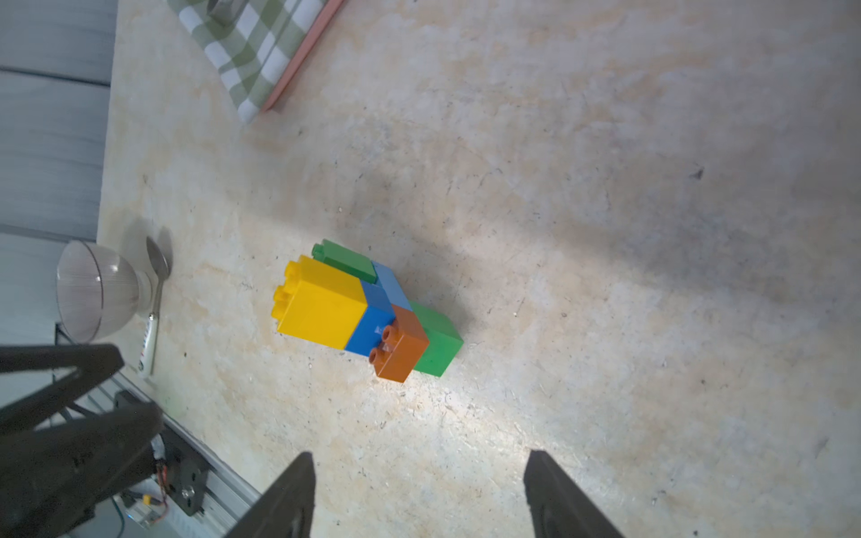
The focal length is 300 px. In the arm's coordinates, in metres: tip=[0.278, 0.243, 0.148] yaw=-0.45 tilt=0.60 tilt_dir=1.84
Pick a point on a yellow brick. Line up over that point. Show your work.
Yellow brick: pixel (321, 305)
Where the gripper would land: (504, 355)
Gap right in the image: about -0.077 m
Gap up in the image: about 0.038 m
Image right, in the arm's axes = (cos(yaw), sin(yaw)) = (cos(-0.45), sin(-0.45)) = (0.900, -0.435)
Image up, in the arm's axes = (-sin(yaw), cos(yaw)) = (0.435, 0.900)
Move = gap right * image right + gap up * image up = -0.077 * (0.900, -0.435) + 0.038 * (0.435, 0.900) = (-0.053, 0.068) m
New position = tip + move = (0.278, 0.243) + (-0.053, 0.068) = (0.225, 0.311) m
Distance to move = sqrt((-0.053)^2 + 0.068^2) = 0.086 m
Lined up already (within 0.02 m)? 0.086 >= 0.02, so no
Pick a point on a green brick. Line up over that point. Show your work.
Green brick: pixel (444, 337)
Where the gripper would land: (504, 355)
Gap right in the image: about -0.034 m
Gap up in the image: about 0.016 m
Image right, in the arm's axes = (cos(yaw), sin(yaw)) = (cos(-0.45), sin(-0.45)) = (0.900, -0.435)
Image up, in the arm's axes = (-sin(yaw), cos(yaw)) = (0.435, 0.900)
Move = gap right * image right + gap up * image up = -0.034 * (0.900, -0.435) + 0.016 * (0.435, 0.900) = (-0.024, 0.029) m
New position = tip + move = (0.278, 0.243) + (-0.024, 0.029) = (0.254, 0.272) m
Distance to move = sqrt((-0.024)^2 + 0.029^2) = 0.038 m
Lined up already (within 0.02 m)? 0.038 >= 0.02, so no
